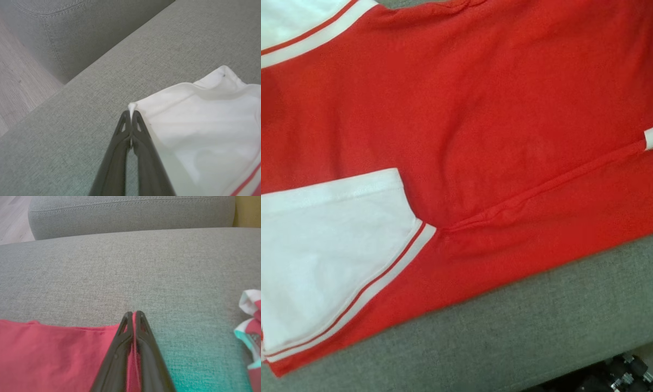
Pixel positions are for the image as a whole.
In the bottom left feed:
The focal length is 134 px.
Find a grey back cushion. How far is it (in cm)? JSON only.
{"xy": [132, 215], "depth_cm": 30.1}
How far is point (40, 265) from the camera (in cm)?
16.6
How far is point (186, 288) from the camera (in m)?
0.124
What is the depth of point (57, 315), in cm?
12.3
